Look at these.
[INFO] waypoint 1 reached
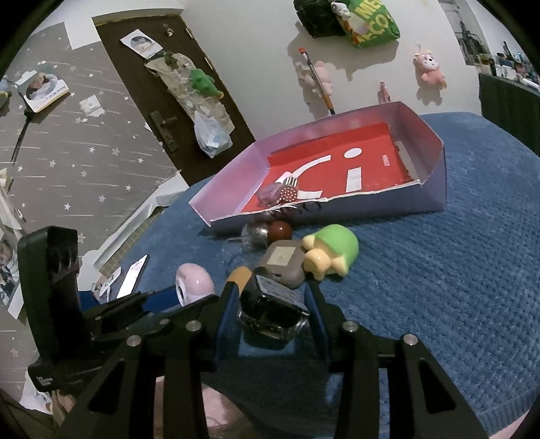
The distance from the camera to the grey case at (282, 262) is 181 millimetres.
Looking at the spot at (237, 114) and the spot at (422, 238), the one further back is the spot at (237, 114).
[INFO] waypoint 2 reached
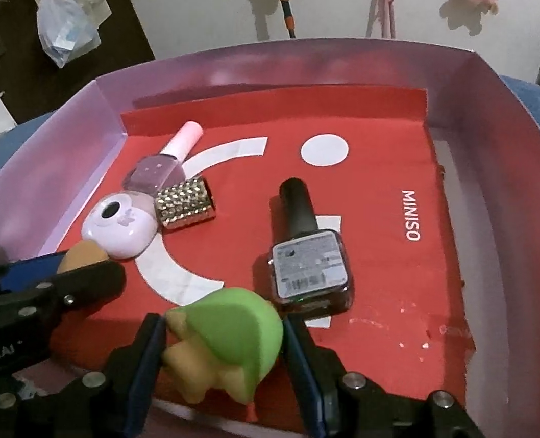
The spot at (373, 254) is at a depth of 150 millimetres.
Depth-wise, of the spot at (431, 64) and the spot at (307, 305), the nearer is the spot at (307, 305).
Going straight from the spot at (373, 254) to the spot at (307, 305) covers 47 millimetres.
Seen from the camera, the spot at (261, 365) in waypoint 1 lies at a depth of 126 millimetres.
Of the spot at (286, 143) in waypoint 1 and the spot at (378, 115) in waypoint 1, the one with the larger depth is the spot at (286, 143) in waypoint 1.
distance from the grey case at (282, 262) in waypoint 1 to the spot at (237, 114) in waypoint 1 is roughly 1574 millimetres
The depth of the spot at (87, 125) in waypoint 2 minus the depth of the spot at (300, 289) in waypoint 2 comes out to 113 millimetres.
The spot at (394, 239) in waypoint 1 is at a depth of 159 millimetres.
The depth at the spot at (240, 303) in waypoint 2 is 106 millimetres.
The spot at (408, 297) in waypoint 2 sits 132 millimetres from the camera.
